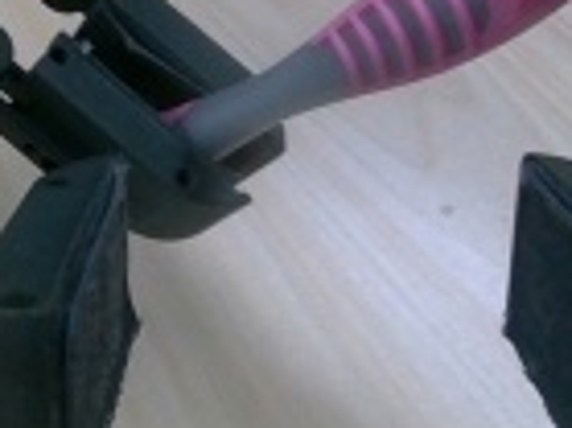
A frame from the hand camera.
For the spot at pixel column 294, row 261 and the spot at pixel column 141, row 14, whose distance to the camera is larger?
the spot at pixel column 294, row 261
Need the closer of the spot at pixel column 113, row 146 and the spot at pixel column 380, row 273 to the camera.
the spot at pixel column 113, row 146
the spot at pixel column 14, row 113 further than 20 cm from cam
no
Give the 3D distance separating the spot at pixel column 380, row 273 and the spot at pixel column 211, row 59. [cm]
about 9.7 cm
